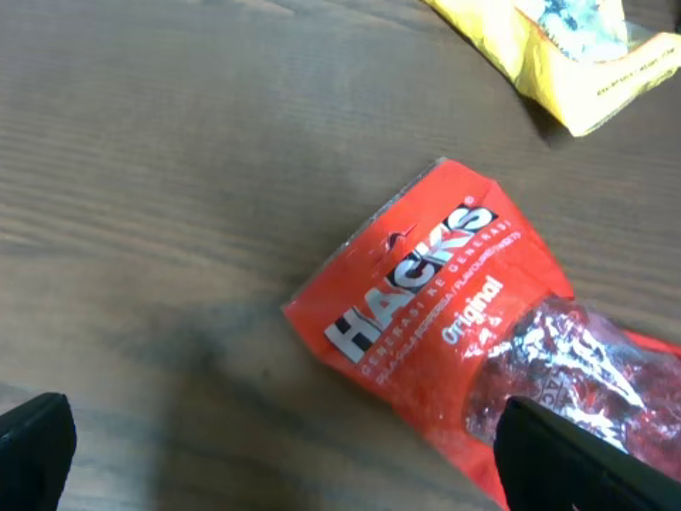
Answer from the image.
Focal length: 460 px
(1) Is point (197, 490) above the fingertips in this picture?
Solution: no
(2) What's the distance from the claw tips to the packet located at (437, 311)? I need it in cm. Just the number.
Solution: 10.3
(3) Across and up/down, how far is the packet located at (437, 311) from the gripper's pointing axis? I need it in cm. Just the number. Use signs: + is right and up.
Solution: 6.1, -2.5
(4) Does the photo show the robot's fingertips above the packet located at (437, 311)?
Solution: no
